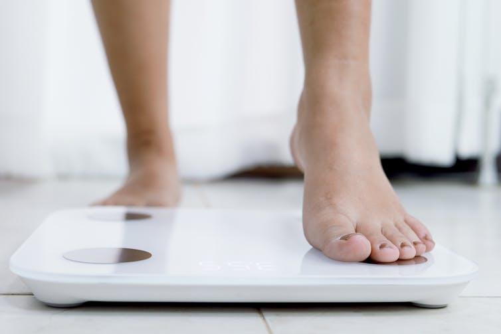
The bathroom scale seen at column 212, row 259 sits 622 mm from the camera.
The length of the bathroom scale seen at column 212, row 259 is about 290 mm.
